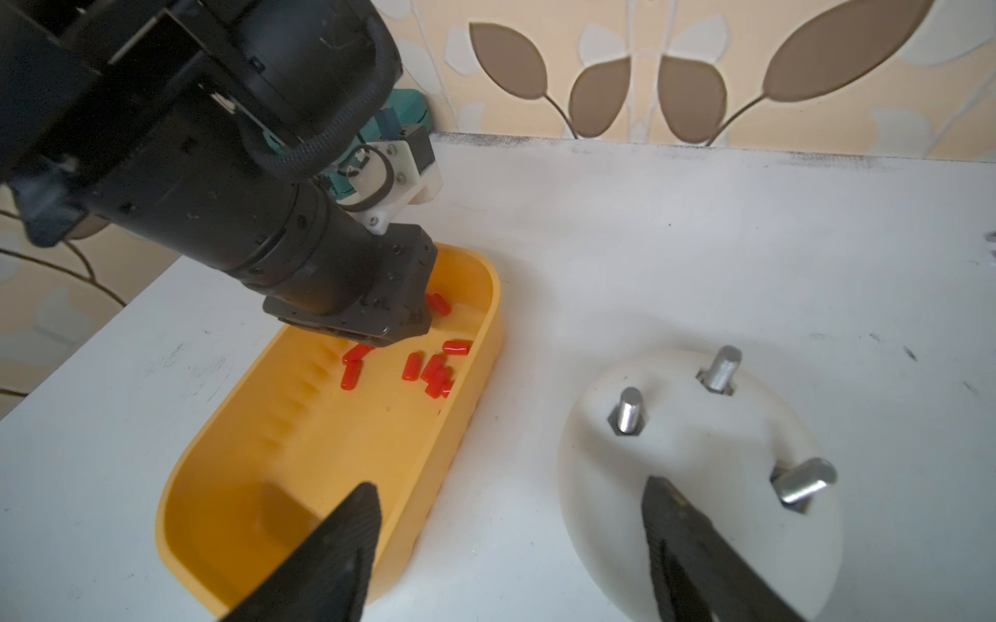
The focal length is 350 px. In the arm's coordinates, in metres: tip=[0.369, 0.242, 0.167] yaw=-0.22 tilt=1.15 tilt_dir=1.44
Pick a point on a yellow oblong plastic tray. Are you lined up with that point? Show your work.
Yellow oblong plastic tray: at (295, 439)
Going straight down, the gripper lands at: (558, 560)
Gap right in the picture ≈ -0.217 m
Gap up in the picture ≈ 0.080 m
Picture right, in the arm's axes = (cos(yaw), sin(yaw)) = (cos(-0.22), sin(-0.22)) = (0.976, -0.218)
Picture up, in the arm's axes = (-sin(yaw), cos(yaw)) = (0.218, 0.976)
Move = gap right * picture right + gap up * picture up = -0.217 * (0.976, -0.218) + 0.080 * (0.218, 0.976) = (-0.194, 0.125) m
New position = tip + move = (0.369, 0.242) + (-0.194, 0.125) = (0.175, 0.367) m
Length of the move = sqrt((-0.194)^2 + 0.125^2) = 0.231 m
Lined up (within 0.02 m)? 0.231 >= 0.02, so no
